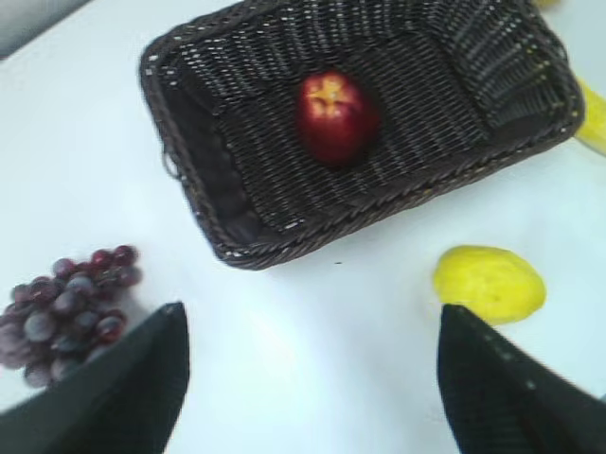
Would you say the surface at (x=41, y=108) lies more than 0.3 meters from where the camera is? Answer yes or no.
yes

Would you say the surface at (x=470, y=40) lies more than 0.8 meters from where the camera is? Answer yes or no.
no

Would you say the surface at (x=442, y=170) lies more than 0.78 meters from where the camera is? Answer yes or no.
no

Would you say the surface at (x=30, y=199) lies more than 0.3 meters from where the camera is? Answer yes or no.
yes

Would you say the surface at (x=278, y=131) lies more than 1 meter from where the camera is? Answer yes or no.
no

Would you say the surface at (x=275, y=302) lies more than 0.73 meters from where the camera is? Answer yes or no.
no

